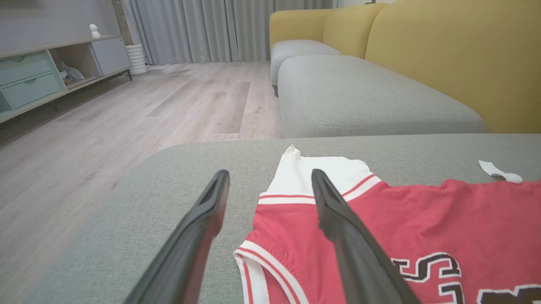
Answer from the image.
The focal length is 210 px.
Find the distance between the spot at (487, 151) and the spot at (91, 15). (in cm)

335.3 centimeters

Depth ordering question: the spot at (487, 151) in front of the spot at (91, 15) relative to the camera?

yes

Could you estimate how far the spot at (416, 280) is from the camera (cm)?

17.5 centimeters

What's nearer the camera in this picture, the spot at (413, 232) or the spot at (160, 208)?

the spot at (413, 232)

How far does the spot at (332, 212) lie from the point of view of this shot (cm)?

7.8 centimeters

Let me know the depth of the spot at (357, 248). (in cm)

6.5 centimeters

